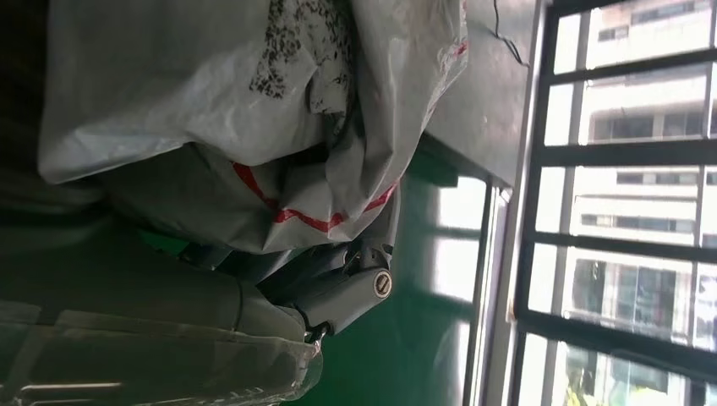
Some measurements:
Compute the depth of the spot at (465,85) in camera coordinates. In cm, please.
45.5
